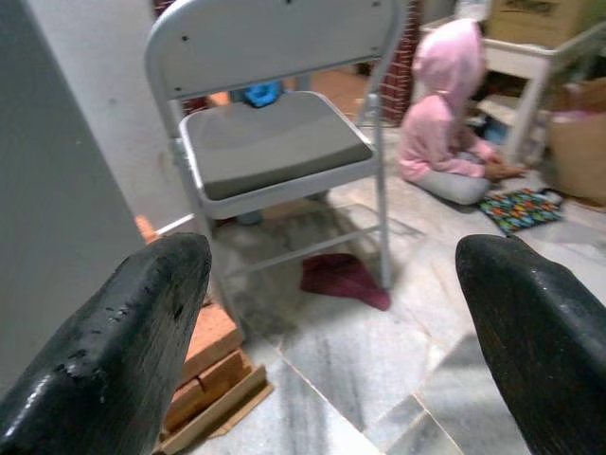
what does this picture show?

a grey folding chair stands on a tiled floor with a dark red cloth item under it, while a child in a pink hoodie sits on the floor in the background and two black gripper fingers frame the view.

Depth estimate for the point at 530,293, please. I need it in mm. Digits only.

69

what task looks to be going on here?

the gripper might be about to pick up the dark red cloth from the floor, but it isn't holding anything yet so it's hard to be sure.

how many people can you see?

there's just one person in view.

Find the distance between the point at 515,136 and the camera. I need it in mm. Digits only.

1376

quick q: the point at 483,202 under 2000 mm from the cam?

Yep.

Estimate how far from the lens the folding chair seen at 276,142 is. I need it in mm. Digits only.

850

